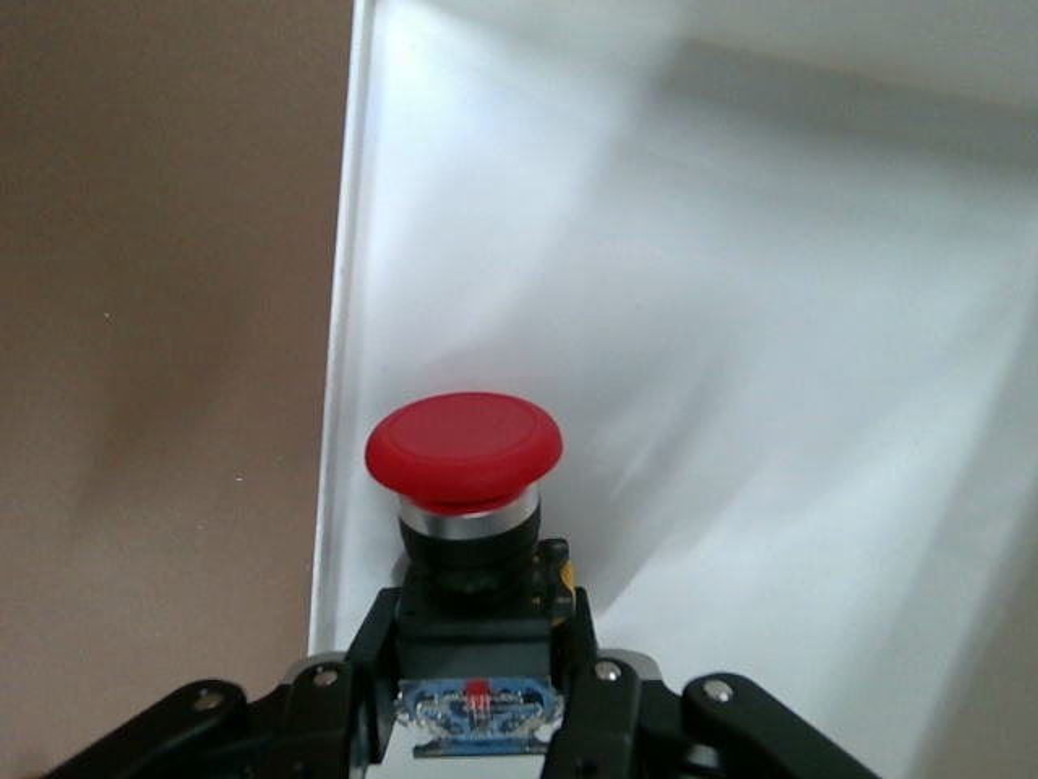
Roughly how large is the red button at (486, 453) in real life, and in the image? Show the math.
Actual span ≈ 4.0 cm
Edge pixels: (365, 453), (560, 453)
Span in pixels = 560 - 365 = 195 px
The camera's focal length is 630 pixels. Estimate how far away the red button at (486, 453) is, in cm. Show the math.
Distance from the camera = focal length · actual span / span in pixels = 630 · 4.0 / 195 = 12.9 cm
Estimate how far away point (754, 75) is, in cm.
14.9
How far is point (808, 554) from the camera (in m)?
0.165
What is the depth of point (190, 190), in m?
0.267
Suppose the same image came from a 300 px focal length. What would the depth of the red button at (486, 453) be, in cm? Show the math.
Distance from the camera = focal length · actual span / span in pixels = 300 · 4.0 / 195 = 6.2 cm
